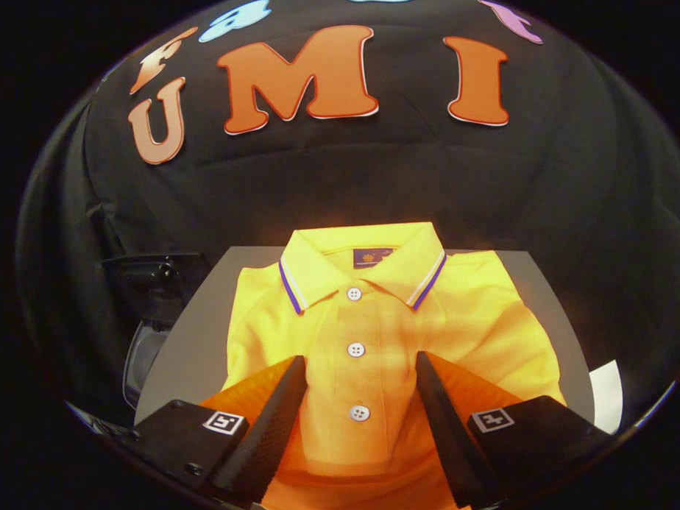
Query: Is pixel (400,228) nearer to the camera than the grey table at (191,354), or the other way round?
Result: Should be the grey table at (191,354).
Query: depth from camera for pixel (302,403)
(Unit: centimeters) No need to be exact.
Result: The camera is 11 cm from pixel (302,403).
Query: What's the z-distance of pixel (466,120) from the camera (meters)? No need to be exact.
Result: Maybe 0.42 m.
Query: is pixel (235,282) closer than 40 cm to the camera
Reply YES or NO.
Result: YES
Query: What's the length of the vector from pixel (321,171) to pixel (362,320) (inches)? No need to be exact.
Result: I'd say 20 in.
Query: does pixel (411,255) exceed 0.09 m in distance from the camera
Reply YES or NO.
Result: YES
